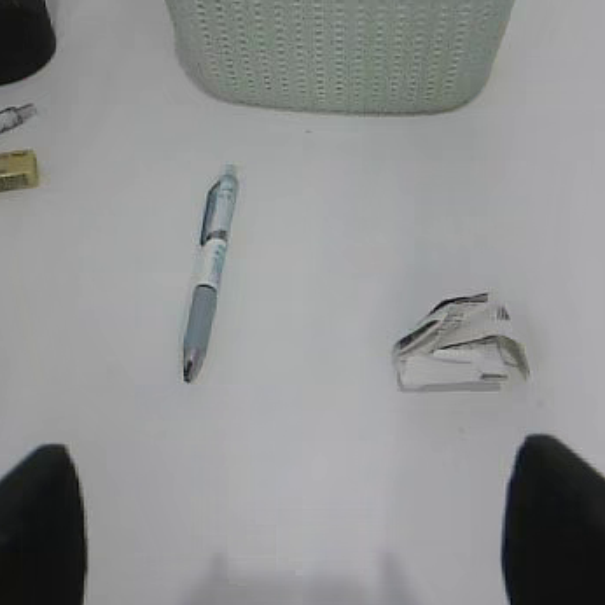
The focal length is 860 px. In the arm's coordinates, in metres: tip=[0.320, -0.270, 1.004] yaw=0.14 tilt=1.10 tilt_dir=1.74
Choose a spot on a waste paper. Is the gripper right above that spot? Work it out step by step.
Waste paper: pixel (465, 345)
Going straight down, the gripper lands: below the picture
Error right in the picture ~ 0.070 m
Error up in the picture ~ 0.187 m
Picture right, in the arm's axes = (cos(yaw), sin(yaw)) = (cos(0.14), sin(0.14)) = (0.990, 0.140)
Picture up, in the arm's axes = (-sin(yaw), cos(yaw)) = (-0.140, 0.990)
Move = error right * picture right + error up * picture up = 0.070 * (0.990, 0.140) + 0.187 * (-0.140, 0.990) = (0.043, 0.195) m
New position = tip + move = (0.320, -0.270) + (0.043, 0.195) = (0.363, -0.075) m
Distance to move = sqrt(0.043**2 + 0.195**2) = 0.200 m
Lined up (within 0.02 m)? 0.200 >= 0.02, so no
